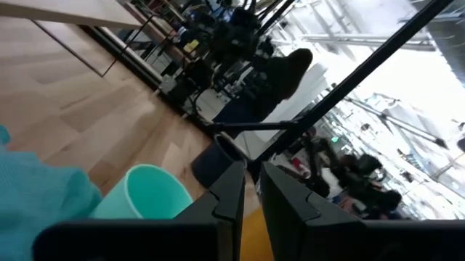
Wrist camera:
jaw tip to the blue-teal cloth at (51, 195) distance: 18.5 cm
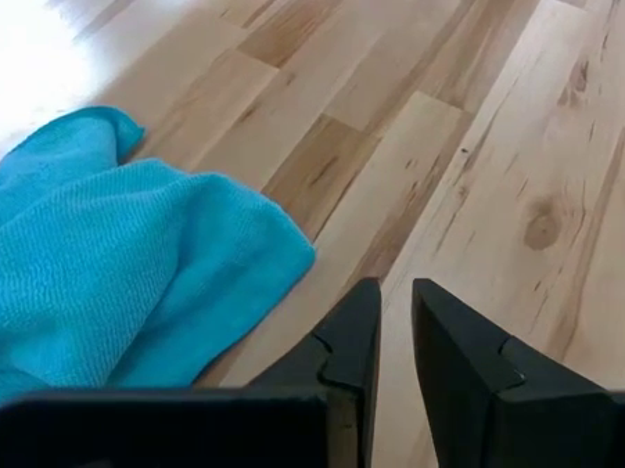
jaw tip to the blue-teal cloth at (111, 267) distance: 13.4 cm
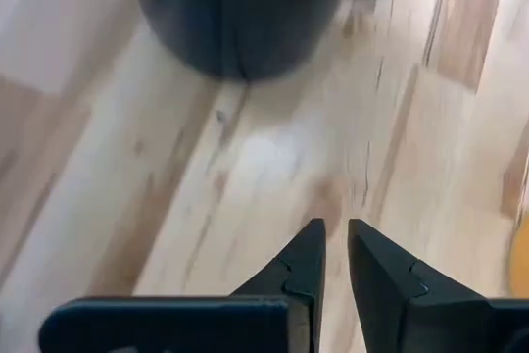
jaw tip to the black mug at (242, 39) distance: 10.4 cm
